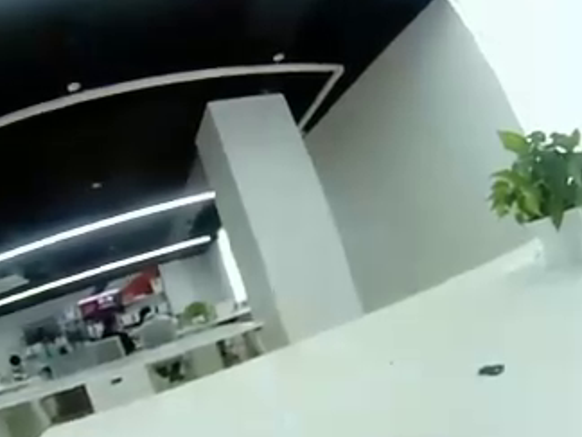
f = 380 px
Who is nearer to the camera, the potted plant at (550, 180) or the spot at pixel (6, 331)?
the potted plant at (550, 180)
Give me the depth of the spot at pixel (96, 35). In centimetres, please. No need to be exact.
179 centimetres
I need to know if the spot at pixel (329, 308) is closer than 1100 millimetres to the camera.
no
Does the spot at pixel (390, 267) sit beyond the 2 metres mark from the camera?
yes
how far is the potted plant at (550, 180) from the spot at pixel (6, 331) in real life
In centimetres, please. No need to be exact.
526 centimetres
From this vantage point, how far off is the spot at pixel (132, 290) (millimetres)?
4211 millimetres
